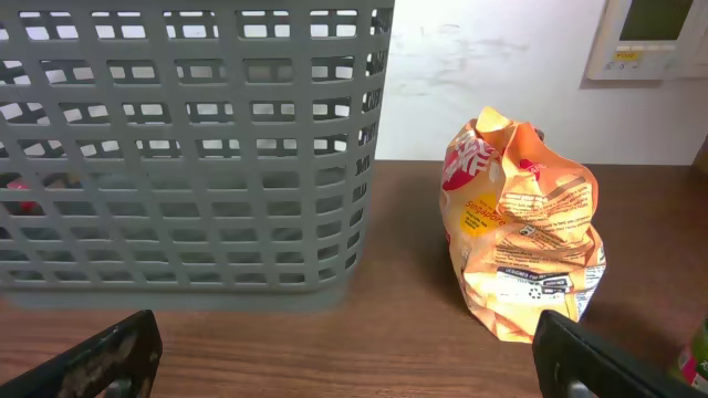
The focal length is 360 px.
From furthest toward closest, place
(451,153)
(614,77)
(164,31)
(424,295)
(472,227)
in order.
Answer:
(614,77) → (451,153) → (424,295) → (472,227) → (164,31)

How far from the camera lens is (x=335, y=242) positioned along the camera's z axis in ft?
0.90

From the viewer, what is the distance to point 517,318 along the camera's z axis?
288mm

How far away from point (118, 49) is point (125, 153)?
0.06 meters

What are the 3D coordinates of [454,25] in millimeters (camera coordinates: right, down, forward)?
(149, -247, 514)

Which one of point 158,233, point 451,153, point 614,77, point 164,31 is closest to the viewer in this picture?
point 164,31

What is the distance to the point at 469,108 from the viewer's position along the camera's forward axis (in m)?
0.58

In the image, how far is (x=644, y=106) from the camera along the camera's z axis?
555 mm

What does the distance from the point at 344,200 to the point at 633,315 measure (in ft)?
0.94

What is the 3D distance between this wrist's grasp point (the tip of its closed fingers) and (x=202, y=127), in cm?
16.4

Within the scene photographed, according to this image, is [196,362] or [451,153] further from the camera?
[451,153]

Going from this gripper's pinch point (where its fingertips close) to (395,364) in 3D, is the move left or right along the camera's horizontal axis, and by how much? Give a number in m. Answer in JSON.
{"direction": "right", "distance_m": 0.035}

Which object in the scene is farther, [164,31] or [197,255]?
[197,255]

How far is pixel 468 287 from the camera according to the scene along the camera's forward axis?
0.30 meters

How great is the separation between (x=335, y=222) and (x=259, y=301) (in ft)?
0.35

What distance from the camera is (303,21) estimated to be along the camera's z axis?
17.6 cm

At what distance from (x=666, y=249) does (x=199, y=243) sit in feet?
1.61

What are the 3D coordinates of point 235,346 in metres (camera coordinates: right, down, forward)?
(-0.094, 0.121, 0.290)

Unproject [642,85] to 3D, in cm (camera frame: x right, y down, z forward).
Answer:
(44.2, -17.0, 53.8)

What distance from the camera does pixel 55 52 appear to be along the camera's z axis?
0.608 ft

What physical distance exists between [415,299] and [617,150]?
1.635ft

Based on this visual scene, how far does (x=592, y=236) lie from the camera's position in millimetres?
247

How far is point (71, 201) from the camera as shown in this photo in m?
0.25

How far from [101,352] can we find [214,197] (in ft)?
0.58

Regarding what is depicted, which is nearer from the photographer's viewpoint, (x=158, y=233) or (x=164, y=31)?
(x=164, y=31)

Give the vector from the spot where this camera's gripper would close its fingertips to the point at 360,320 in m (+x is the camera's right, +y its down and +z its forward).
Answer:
(0.008, 0.072, 0.220)

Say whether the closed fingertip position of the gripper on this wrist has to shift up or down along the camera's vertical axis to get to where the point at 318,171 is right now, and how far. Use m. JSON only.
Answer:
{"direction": "up", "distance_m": 0.052}
